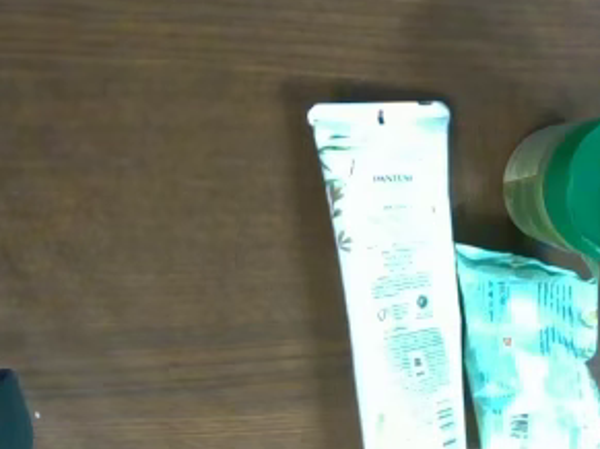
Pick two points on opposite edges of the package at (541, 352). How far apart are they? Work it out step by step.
Physical size ≈ 6.6 cm
Opposite edges: (465, 366), (595, 344)
Apparent size = √((595 − 465)² + (366 − 344)²) = 132 px
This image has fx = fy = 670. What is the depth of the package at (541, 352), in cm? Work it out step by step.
Distance from the camera = focal length × physical size ÷ apparent size = 670 × 6.6 ÷ 132 = 33.5 cm
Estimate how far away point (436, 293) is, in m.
0.34
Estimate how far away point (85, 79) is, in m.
0.34
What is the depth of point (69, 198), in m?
0.34
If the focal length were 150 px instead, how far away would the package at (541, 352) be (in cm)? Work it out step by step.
Distance from the camera = focal length × physical size ÷ apparent size = 150 × 6.6 ÷ 132 = 7.5 cm
